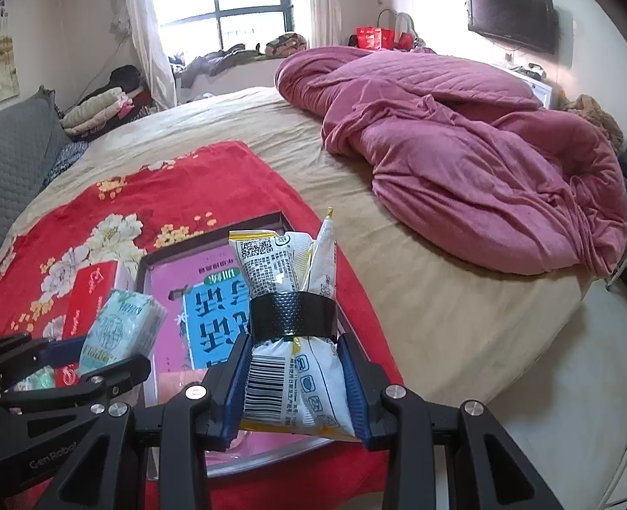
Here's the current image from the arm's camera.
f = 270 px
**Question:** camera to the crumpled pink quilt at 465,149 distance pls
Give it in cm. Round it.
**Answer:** I'd say 35 cm.

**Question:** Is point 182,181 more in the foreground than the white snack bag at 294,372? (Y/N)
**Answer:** N

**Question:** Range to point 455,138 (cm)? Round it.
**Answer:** Looks like 36 cm.

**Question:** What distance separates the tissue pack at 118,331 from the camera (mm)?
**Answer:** I'd estimate 134 mm.

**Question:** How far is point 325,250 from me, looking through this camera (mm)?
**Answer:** I'd estimate 124 mm.

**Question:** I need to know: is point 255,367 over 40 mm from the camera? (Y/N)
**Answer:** Y

